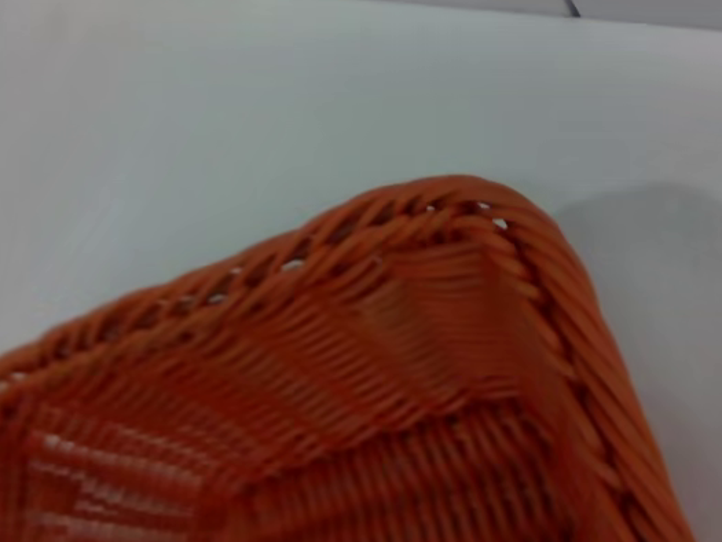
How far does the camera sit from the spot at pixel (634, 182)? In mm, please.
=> About 264 millimetres
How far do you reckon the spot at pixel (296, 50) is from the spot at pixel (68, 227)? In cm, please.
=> About 14.3 centimetres
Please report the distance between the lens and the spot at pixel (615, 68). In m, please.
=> About 0.281 metres
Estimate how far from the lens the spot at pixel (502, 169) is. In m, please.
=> About 0.291 metres
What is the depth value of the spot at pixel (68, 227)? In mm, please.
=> About 411 millimetres
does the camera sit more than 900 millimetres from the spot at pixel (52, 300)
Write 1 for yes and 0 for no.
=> 0
